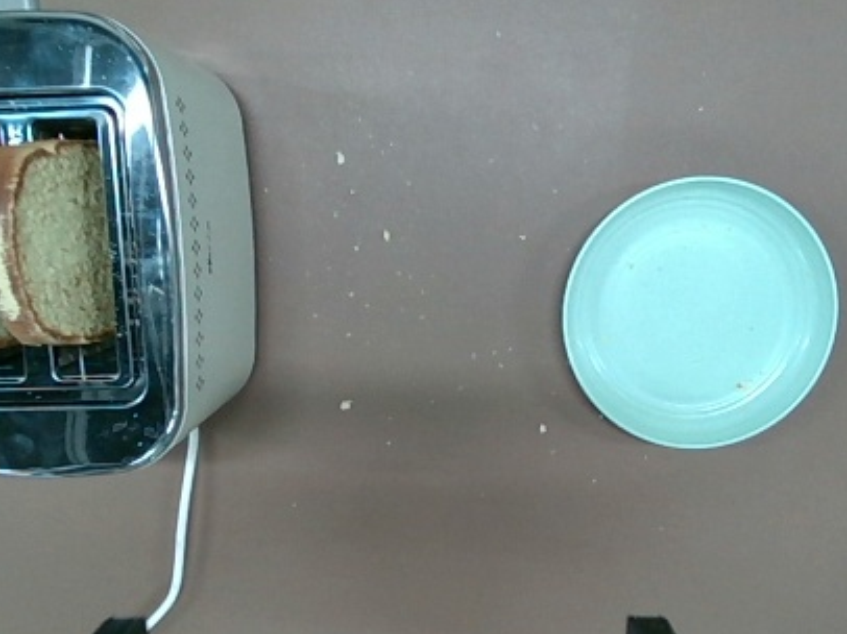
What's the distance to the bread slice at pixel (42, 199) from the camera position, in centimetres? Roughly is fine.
40
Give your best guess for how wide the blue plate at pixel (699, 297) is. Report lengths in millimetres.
197
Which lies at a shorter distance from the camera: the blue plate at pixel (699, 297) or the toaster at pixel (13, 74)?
toaster
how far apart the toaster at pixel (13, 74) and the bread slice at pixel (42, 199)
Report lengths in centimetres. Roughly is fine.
7
